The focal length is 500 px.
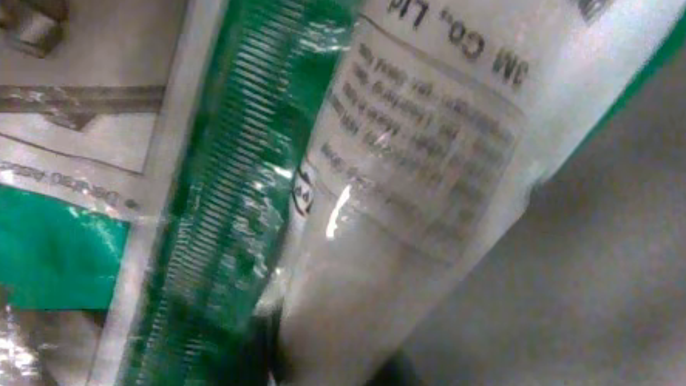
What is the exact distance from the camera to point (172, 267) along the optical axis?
9.2 centimetres

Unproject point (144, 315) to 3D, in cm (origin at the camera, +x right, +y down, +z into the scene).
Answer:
(-3.8, 2.3, 9.4)

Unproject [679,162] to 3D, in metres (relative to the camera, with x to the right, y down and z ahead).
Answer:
(0.068, -0.006, 0.105)

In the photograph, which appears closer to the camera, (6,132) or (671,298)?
(6,132)

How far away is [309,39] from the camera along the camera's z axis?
7.9cm

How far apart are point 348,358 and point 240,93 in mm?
46

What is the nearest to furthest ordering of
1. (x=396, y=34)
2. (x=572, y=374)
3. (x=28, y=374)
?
(x=396, y=34) < (x=28, y=374) < (x=572, y=374)

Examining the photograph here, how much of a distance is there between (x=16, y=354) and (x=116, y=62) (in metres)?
0.061

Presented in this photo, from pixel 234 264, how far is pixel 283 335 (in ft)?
0.051

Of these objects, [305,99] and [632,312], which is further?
[632,312]

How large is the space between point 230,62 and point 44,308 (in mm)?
59

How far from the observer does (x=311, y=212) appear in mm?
83

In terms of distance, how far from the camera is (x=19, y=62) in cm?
7.9

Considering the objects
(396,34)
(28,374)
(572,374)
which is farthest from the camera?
(572,374)

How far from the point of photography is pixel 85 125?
0.270ft

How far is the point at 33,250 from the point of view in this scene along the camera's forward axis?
0.089 meters

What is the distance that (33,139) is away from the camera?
0.271 feet

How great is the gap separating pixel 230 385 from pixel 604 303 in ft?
0.276

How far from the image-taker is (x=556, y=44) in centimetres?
7.3

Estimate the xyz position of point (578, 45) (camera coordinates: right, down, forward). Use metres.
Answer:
(0.034, -0.022, 0.073)

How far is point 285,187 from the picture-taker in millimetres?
86

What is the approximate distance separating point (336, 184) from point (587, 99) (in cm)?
4.1

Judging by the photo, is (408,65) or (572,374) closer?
(408,65)
